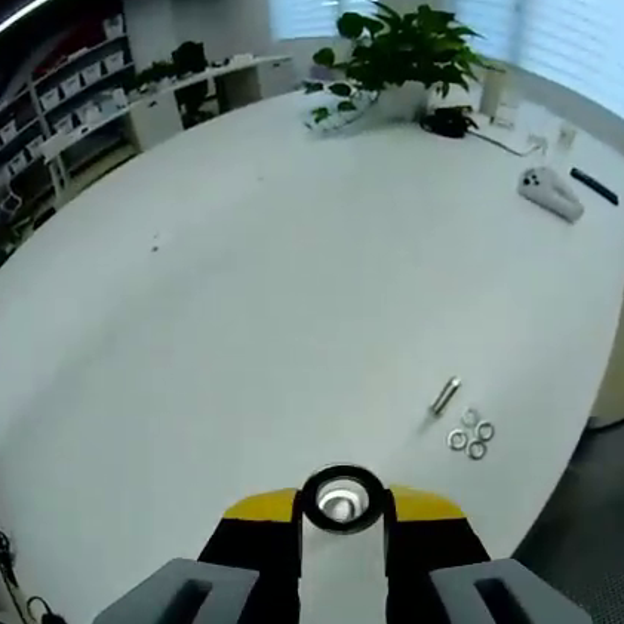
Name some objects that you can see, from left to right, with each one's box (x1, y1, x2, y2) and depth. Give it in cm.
- metal bolt: [430, 376, 461, 416]; 26.5 cm
- metal nut: [448, 428, 470, 451]; 26.3 cm
- metal nut: [467, 440, 488, 461]; 25.7 cm
- metal nut: [474, 421, 495, 442]; 26.5 cm
- white game controller: [517, 166, 584, 222]; 43.1 cm

